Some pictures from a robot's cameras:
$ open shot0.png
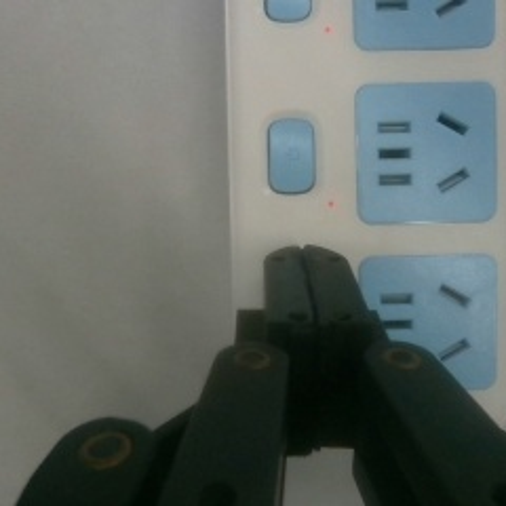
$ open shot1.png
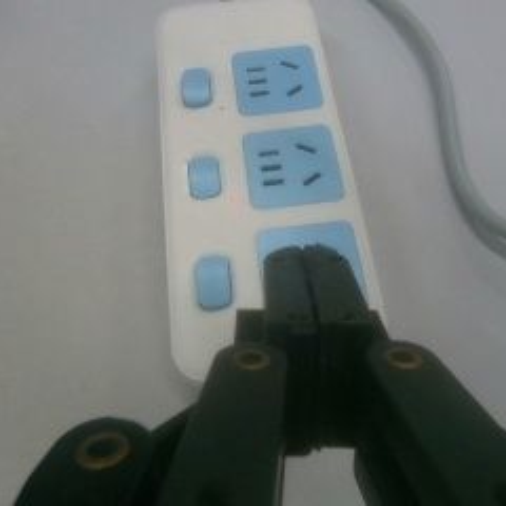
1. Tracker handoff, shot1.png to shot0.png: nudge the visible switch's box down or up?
up
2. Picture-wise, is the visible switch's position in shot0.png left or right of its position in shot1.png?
right
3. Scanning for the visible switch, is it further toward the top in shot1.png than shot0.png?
no
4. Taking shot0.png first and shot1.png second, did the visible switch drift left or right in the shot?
left
